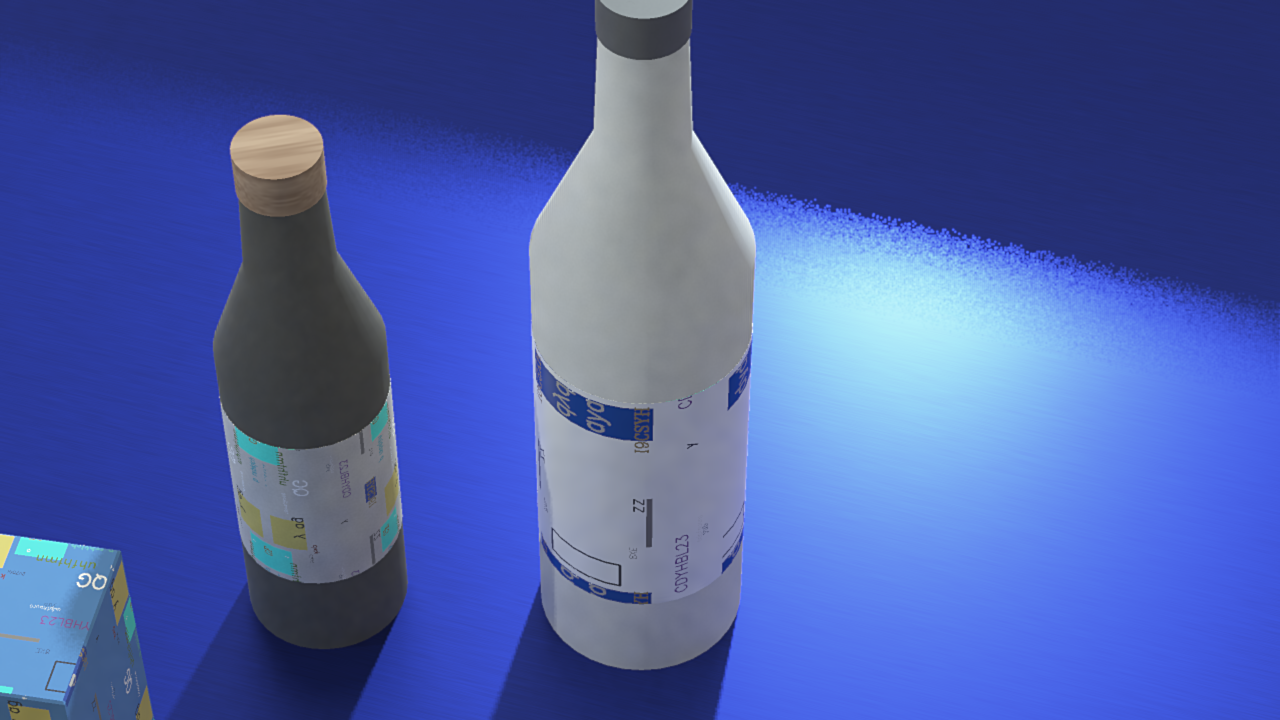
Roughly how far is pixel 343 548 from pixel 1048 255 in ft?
1.144

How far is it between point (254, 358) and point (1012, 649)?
1.017ft

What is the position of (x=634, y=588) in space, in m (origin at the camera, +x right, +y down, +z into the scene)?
(-0.002, 0.082, 1.099)

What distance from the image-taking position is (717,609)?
112.8 cm

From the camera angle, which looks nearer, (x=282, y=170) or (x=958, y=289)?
(x=282, y=170)

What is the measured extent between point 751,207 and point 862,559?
0.635ft

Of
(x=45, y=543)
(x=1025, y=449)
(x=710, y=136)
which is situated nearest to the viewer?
(x=45, y=543)

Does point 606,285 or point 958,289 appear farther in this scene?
point 958,289

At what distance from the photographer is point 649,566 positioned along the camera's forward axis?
3.573 feet

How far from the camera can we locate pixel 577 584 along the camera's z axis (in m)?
1.109

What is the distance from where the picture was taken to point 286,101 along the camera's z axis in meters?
1.340

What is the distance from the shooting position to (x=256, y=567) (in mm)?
1121

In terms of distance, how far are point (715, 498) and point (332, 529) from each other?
0.451 feet

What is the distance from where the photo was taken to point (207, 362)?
123.7 cm

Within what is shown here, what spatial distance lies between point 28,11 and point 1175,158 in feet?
1.691

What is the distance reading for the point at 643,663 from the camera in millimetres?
1132

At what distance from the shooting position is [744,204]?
129.8 cm

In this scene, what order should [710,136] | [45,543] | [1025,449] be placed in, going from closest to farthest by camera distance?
[45,543]
[1025,449]
[710,136]

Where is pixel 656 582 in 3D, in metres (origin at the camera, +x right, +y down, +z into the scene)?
(0.006, 0.080, 1.096)

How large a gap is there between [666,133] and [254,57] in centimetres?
43.8

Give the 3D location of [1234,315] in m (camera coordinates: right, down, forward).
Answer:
(0.244, -0.018, 1.256)

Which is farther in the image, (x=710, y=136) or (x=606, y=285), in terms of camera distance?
(x=710, y=136)

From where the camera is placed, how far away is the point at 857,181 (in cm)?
130.8
